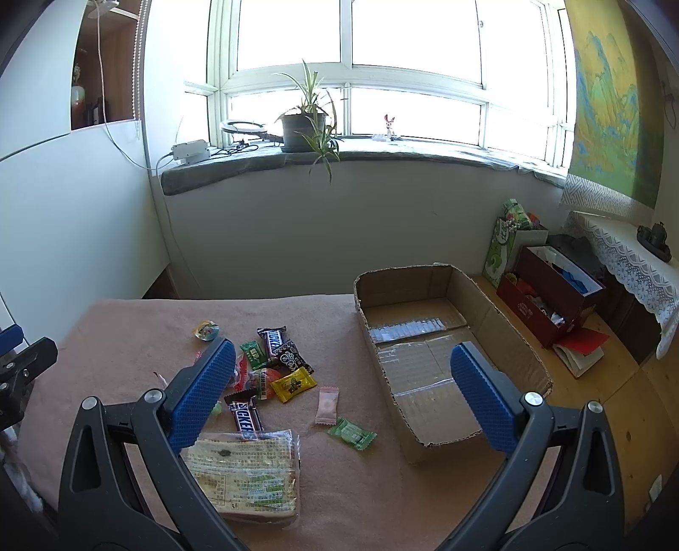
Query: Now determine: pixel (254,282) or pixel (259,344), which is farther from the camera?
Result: pixel (254,282)
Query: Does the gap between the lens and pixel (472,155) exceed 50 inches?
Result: no
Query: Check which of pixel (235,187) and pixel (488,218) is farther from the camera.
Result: pixel (488,218)
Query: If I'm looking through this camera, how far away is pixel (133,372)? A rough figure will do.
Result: 11 inches
